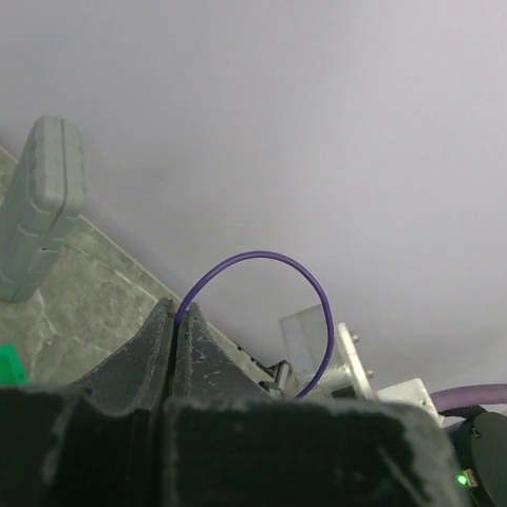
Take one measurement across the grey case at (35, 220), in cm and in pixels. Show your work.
Real size ~ 21.9 cm
Opposite edges: (4, 301), (73, 124)
Size in the image = sqrt((73 - 4)**2 + (301 - 124)**2) = 190 px
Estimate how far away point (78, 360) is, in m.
0.556
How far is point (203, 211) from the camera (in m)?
0.659
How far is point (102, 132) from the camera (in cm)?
64.0
